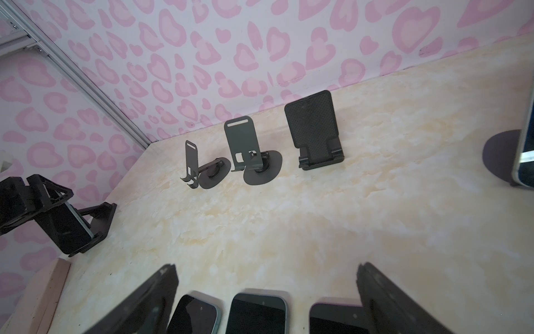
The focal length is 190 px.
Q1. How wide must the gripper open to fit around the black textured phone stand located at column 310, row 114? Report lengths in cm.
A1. Around 6.8 centimeters, I'd say.

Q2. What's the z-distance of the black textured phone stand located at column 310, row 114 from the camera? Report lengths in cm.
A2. Somewhere near 27.6 centimeters.

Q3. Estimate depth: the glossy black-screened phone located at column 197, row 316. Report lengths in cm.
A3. 23.2 centimeters from the camera.

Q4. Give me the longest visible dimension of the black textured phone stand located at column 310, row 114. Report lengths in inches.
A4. 4.1 inches.

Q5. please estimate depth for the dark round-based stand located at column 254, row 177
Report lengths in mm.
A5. The depth is 359 millimeters.

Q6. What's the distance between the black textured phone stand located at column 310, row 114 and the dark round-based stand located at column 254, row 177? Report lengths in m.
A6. It comes to 0.151 meters.

